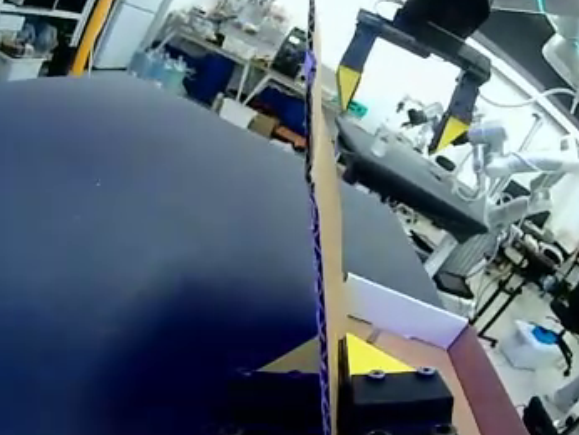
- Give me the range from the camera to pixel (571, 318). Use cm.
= 239.4
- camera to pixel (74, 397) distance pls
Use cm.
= 12.9
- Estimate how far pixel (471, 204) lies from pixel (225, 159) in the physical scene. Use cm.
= 182.5
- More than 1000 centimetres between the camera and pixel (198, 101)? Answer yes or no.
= No.
